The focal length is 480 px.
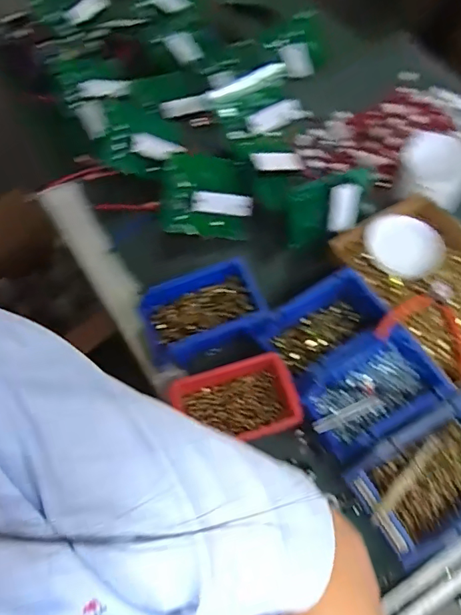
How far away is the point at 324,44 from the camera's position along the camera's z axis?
41.17 inches

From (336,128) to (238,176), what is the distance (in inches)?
9.16

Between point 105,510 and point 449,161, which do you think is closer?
point 105,510

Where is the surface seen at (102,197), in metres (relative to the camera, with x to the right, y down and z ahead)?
(-0.209, -0.179, 0.817)

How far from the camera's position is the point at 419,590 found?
54.8 cm

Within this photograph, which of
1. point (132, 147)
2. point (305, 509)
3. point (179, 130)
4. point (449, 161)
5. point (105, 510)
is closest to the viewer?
point (105, 510)

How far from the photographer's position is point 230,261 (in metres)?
0.674

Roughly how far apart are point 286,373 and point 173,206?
0.323 m

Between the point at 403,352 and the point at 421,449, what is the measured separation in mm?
124

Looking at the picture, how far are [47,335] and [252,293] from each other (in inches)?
19.38

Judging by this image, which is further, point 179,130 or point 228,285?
point 179,130

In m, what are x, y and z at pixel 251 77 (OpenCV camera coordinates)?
(0.042, -0.425, 0.930)

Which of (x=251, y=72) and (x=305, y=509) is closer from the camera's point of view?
(x=305, y=509)

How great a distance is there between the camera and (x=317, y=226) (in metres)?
0.702

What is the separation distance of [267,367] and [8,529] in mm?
505

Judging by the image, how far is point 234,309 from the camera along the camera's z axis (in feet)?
2.200

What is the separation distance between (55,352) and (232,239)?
23.48 inches

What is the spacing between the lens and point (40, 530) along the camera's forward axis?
167 mm

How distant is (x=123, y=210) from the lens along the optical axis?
0.813 m

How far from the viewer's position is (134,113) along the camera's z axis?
0.891 meters

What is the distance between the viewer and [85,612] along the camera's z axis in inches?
7.72

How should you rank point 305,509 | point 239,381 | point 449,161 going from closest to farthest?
point 305,509 → point 239,381 → point 449,161

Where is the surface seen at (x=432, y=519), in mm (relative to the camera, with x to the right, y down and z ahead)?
(240, 252, 543)
